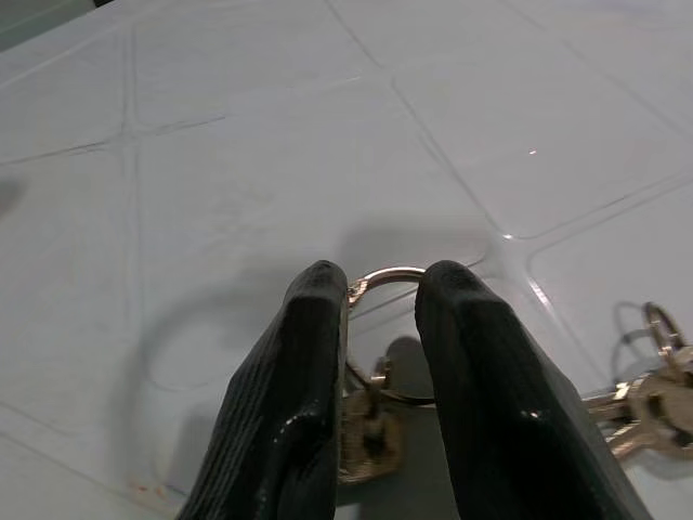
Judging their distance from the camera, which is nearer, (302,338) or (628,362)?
(302,338)

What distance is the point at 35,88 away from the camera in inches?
7.74

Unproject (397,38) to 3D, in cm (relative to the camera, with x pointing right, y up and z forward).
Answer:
(2.9, 12.2, 24.6)

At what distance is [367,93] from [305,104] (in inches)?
1.19

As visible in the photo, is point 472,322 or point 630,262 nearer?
point 472,322

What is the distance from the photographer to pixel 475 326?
0.070m

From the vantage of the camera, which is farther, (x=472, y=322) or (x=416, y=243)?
(x=416, y=243)

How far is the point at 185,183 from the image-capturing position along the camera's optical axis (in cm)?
15.9

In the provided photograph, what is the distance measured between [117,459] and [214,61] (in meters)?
0.189

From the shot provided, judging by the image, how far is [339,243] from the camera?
5.51 inches

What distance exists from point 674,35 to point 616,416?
26.7cm

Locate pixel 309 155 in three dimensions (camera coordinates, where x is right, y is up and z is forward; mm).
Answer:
(-15, 39, 172)

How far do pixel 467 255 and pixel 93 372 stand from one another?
11.0 centimetres

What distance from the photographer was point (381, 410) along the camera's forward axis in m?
0.104

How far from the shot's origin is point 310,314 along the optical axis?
7.3cm

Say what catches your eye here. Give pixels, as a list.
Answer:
- ring [387, 274]

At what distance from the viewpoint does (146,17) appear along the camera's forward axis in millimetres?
251

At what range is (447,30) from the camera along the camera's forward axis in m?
0.256
